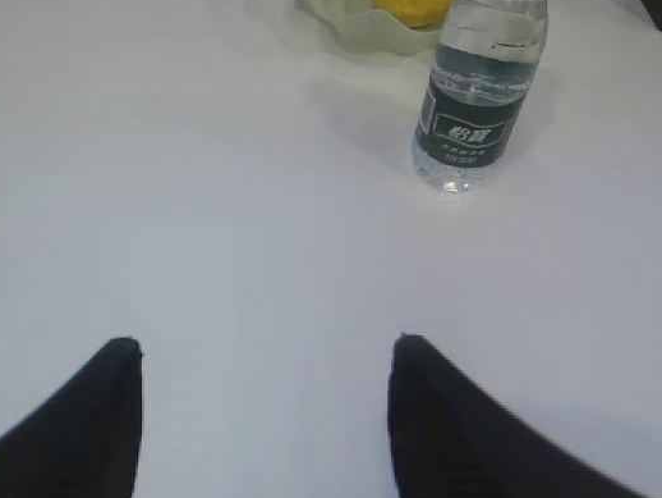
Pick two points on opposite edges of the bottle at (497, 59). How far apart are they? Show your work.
Actual span ≈ 5.4 cm
Opposite edges: (440, 40), (533, 71)
Apparent span = √((533 - 440)² + (71 - 40)²) = 98 px
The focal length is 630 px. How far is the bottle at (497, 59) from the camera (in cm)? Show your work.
Depth = focal length × actual span / apparent span = 630 × 5.4 / 98 = 34.7 cm
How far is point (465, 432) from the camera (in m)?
0.08
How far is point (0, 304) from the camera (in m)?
0.38
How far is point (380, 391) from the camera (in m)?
0.34
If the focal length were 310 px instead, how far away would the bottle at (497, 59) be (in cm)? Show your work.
Depth = focal length × actual span / apparent span = 310 × 5.4 / 98 = 17.1 cm
